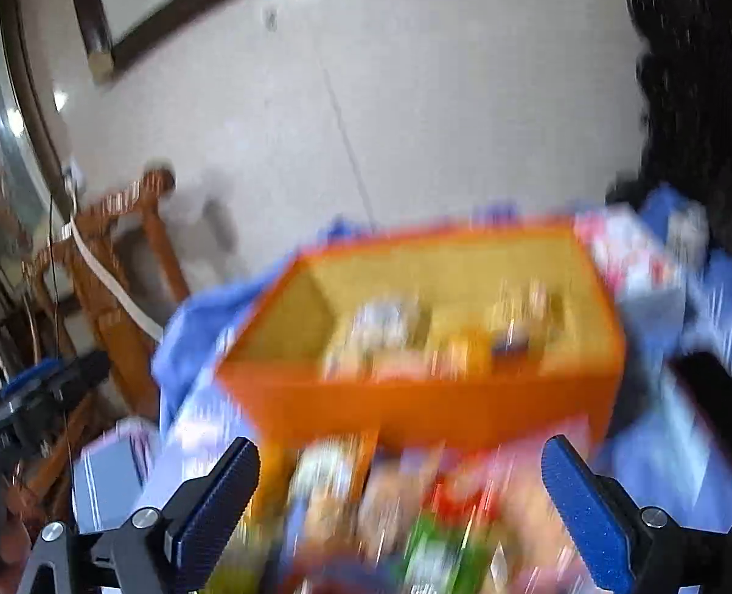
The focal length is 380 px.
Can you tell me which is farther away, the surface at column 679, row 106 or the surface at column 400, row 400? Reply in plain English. Of the surface at column 679, row 106 and the surface at column 400, row 400, the one sitting further away is the surface at column 679, row 106.
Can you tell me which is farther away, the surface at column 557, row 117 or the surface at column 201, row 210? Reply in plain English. Of the surface at column 557, row 117 and the surface at column 201, row 210, the one sitting further away is the surface at column 201, row 210.
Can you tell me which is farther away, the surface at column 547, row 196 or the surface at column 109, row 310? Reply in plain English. Of the surface at column 547, row 196 and the surface at column 109, row 310, the one sitting further away is the surface at column 109, row 310.
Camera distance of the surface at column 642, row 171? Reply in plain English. The camera is separated from the surface at column 642, row 171 by 397 mm.
